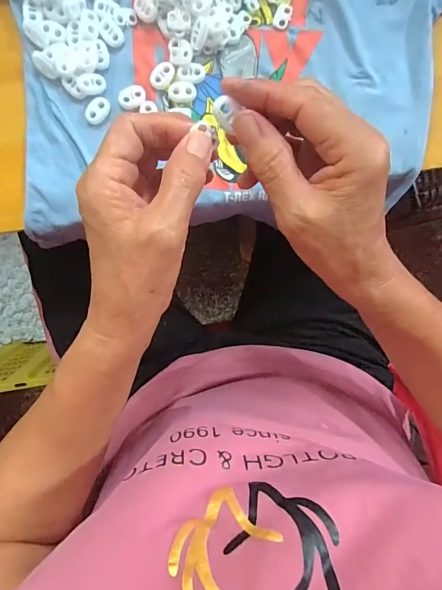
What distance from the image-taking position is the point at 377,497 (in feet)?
0.648

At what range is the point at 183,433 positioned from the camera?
0.260 meters

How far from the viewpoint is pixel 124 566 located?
0.595ft

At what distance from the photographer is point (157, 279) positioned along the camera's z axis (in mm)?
201

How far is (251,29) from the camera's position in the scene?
11.91 inches

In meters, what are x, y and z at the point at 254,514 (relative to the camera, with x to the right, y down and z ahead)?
(0.017, 0.112, 0.199)

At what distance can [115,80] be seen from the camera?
11.80 inches

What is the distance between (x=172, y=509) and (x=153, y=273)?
0.417 ft

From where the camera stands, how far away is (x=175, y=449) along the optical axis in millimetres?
243

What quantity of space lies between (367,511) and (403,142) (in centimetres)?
27.7

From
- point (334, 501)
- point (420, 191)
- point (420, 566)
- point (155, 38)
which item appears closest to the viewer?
point (420, 566)

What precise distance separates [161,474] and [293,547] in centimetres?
8.3

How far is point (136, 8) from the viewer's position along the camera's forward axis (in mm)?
292

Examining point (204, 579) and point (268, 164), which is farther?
point (268, 164)

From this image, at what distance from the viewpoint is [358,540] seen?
0.184m

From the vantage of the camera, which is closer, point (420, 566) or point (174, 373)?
point (420, 566)

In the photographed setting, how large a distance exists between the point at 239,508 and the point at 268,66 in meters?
0.319

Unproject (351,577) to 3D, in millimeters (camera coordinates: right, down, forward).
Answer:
(57, 123, 173)

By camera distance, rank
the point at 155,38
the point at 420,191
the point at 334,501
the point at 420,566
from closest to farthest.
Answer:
the point at 420,566 < the point at 334,501 < the point at 155,38 < the point at 420,191

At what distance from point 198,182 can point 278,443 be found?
176mm

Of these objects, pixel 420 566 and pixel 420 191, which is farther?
pixel 420 191

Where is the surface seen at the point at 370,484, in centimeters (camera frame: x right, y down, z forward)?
(7.8, 9.9, 20.6)

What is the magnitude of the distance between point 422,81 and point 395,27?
0.162ft
